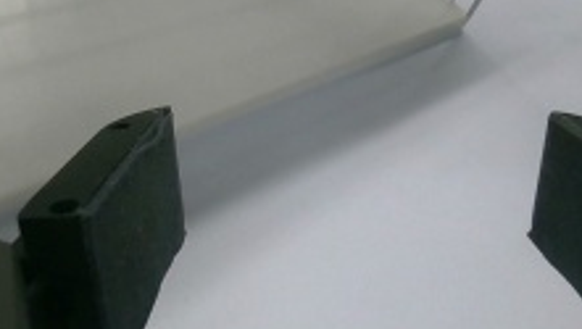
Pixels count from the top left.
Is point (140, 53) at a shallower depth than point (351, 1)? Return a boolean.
true
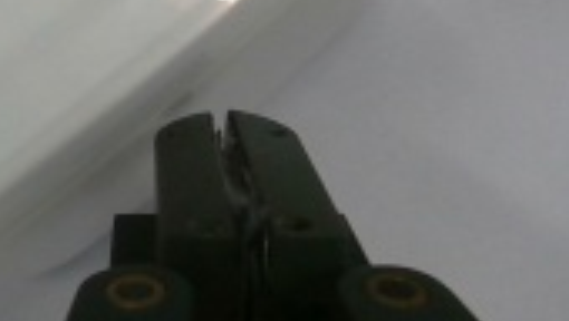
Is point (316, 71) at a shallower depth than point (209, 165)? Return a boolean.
false
